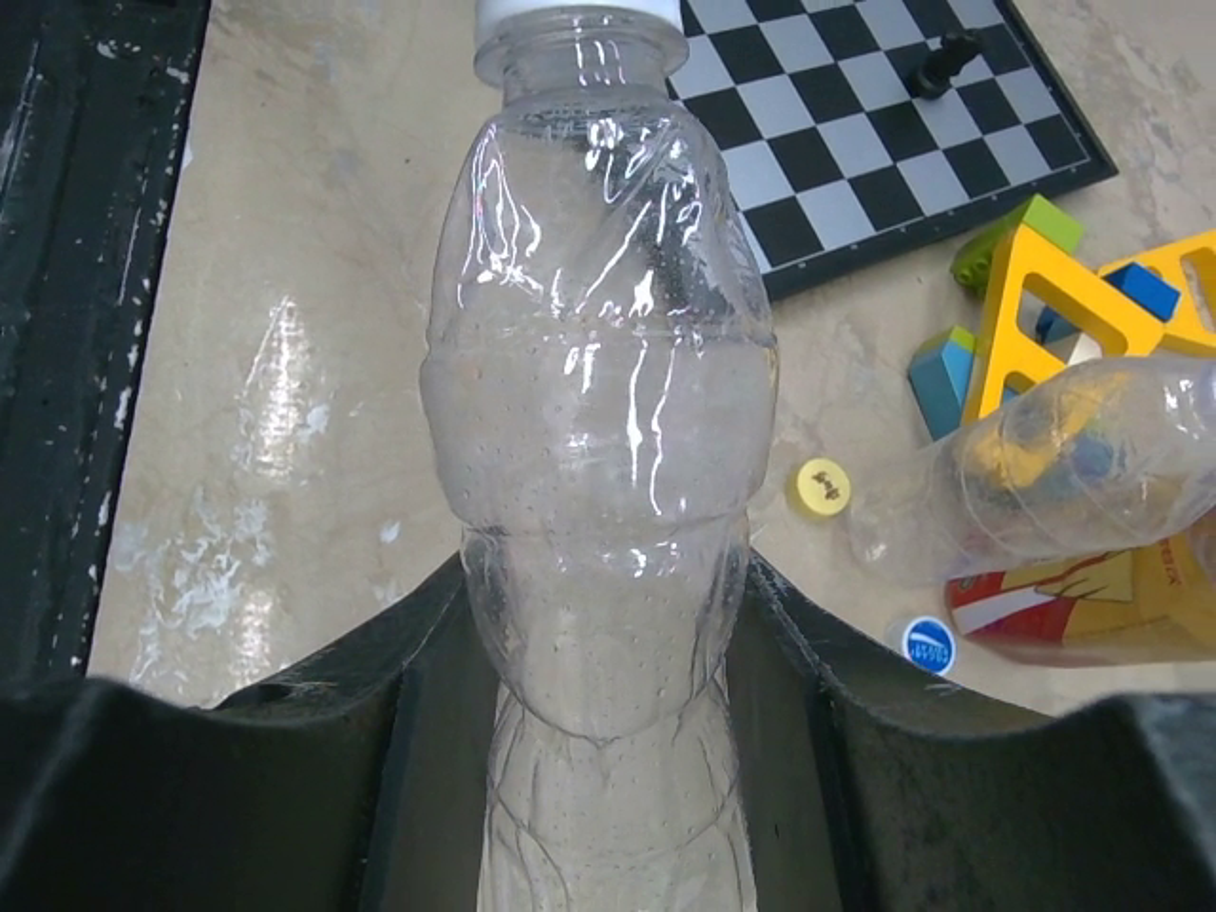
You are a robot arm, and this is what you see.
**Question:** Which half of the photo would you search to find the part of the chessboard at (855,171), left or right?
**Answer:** right

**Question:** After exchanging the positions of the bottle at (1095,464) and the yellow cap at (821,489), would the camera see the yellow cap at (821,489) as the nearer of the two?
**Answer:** yes

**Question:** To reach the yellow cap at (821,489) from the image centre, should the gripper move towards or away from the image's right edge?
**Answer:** towards

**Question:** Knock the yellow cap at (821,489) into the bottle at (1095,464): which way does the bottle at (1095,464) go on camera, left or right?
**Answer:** right

